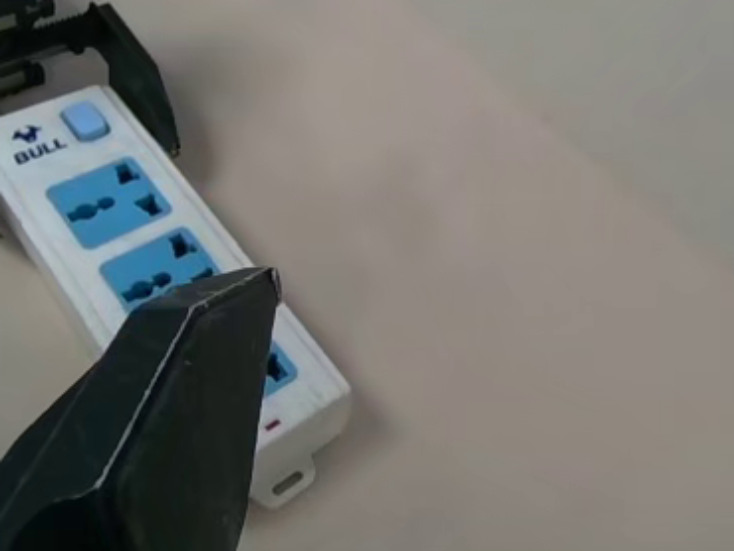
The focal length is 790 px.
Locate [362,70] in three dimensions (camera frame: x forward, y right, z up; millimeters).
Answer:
(403, -2, 107)

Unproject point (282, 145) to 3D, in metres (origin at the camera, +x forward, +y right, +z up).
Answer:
(0.366, -0.039, 0.060)

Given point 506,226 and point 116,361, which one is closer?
point 116,361

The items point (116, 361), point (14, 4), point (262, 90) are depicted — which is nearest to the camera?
point (116, 361)

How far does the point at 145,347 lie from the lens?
74 millimetres

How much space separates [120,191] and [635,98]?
0.911 feet

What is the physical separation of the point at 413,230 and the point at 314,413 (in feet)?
0.37

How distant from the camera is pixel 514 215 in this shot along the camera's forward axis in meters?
0.36

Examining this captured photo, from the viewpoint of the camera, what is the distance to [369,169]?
36.5 centimetres

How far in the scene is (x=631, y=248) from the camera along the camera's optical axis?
356 millimetres

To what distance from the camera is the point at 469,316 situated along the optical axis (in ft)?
1.07

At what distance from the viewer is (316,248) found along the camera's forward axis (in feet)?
1.10

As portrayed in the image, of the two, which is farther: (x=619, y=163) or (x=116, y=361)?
(x=619, y=163)

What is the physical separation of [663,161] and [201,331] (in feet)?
1.19

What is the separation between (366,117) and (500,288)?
0.11 meters

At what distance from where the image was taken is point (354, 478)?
0.914ft

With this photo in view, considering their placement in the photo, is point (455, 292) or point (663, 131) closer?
point (455, 292)

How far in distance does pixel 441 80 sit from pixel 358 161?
3.06 inches

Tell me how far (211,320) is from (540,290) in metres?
0.27

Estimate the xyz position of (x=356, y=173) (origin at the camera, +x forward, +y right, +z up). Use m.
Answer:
(0.362, -0.005, 0.047)

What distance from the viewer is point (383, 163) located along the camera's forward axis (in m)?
0.37

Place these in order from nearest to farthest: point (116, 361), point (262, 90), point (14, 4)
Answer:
point (116, 361) < point (14, 4) < point (262, 90)

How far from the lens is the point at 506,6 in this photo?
45.5 cm
